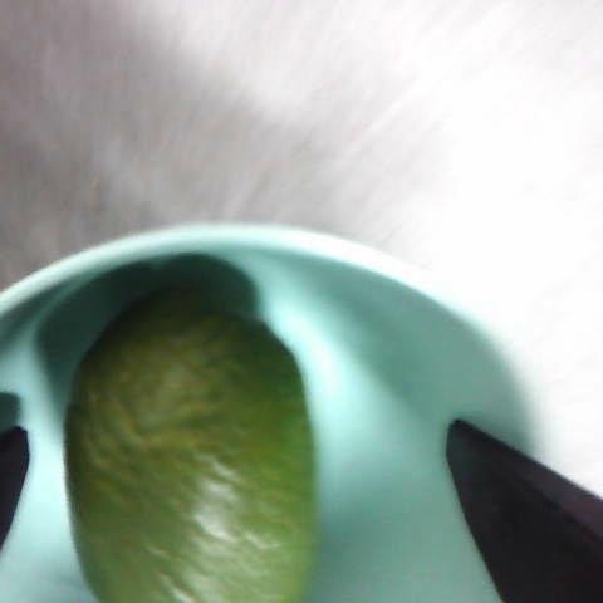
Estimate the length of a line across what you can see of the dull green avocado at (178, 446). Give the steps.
Physical size: about 5.0 cm
Edge pixels: (67, 446), (313, 446)
Apparent size = 313 - 67 = 246 px
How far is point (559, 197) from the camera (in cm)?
16.4
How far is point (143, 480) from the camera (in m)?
0.106
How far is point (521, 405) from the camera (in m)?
0.145
